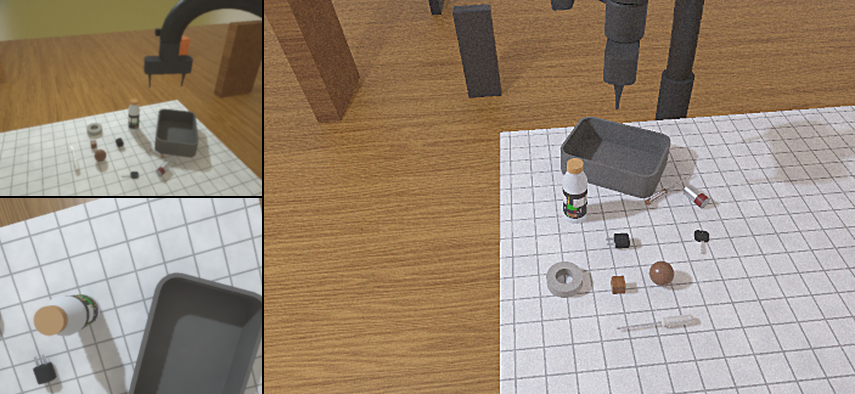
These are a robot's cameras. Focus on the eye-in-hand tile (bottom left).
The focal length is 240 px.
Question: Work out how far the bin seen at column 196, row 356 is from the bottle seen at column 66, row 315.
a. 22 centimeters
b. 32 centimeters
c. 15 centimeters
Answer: a

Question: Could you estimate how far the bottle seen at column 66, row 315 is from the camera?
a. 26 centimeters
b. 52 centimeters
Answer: a

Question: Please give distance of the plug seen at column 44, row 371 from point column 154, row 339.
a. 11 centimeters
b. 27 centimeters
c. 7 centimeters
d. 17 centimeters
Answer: d

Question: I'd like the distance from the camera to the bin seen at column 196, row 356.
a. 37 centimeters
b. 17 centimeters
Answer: a

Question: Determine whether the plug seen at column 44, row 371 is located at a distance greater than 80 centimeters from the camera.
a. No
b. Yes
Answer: a

